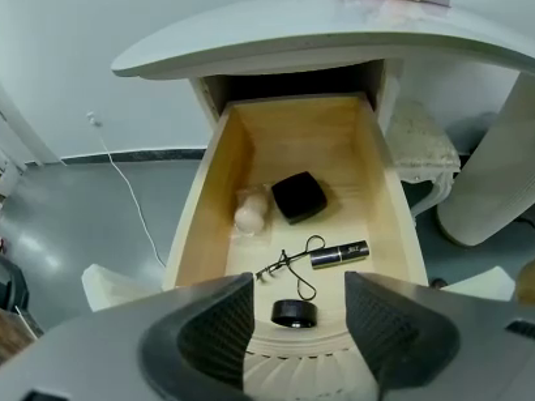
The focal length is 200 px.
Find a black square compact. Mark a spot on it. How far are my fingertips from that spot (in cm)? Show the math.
Where the fingertips would meet: at (310, 271), depth ≈ 11.0 cm
Black square compact: at (300, 196), depth ≈ 28.3 cm
Forward = object depth − fingertip depth = 28.3 − 11.0 = 17.3 cm
Right of the fingertips ≈ -0.3 cm
Down from the fingertips ≈ -3.1 cm
Total distance = √(forward² + right² + down²) = √(17.3² + (-0.3)² + (-3.1)²) = 17.6 cm
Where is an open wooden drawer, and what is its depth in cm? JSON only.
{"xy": [221, 186], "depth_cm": 24.8}
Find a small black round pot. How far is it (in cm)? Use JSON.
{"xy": [294, 314], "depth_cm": 18.3}
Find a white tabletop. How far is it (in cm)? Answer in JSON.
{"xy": [311, 22], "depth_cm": 11.7}
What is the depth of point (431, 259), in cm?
72.9
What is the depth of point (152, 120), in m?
0.94
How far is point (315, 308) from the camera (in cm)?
19.6
